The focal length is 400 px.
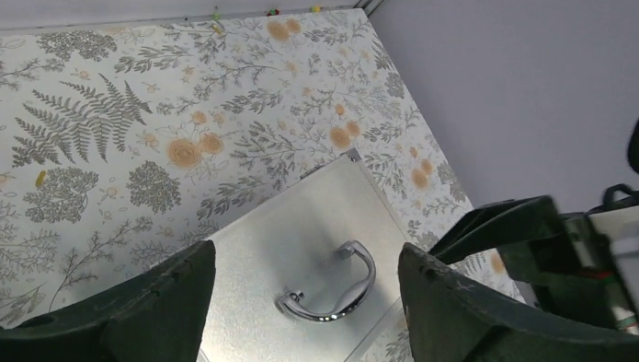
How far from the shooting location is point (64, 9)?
44.9 centimetres

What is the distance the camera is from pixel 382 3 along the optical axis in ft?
2.738

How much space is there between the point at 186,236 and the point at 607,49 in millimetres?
673

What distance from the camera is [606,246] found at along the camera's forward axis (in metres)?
0.218

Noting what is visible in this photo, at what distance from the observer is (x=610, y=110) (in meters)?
0.641

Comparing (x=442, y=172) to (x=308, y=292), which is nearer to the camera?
(x=308, y=292)

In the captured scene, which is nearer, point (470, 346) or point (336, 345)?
point (470, 346)

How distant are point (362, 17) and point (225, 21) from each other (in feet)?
1.089

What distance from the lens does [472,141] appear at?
0.805 m

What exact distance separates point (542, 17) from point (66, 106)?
708 millimetres

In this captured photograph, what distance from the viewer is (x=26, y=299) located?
0.345 m

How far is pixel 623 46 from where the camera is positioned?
0.607 m

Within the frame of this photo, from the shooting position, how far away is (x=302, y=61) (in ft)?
2.207

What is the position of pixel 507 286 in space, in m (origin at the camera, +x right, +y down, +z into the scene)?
(0.369, 0.207, 0.774)

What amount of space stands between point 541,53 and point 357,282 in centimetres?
55.5

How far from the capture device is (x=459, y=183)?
808 mm

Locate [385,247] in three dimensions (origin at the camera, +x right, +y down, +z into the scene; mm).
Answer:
(67, 68, 403)

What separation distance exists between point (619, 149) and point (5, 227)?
839 mm

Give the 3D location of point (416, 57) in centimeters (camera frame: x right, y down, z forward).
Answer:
(19.9, -25.1, 82.5)

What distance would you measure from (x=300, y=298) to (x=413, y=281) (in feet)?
0.669

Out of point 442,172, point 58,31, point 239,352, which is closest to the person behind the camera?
point 239,352

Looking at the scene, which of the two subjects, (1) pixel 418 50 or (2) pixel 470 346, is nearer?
(2) pixel 470 346

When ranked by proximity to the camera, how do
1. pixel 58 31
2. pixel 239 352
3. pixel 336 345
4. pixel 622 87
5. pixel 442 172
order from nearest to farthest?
pixel 239 352 → pixel 336 345 → pixel 58 31 → pixel 622 87 → pixel 442 172
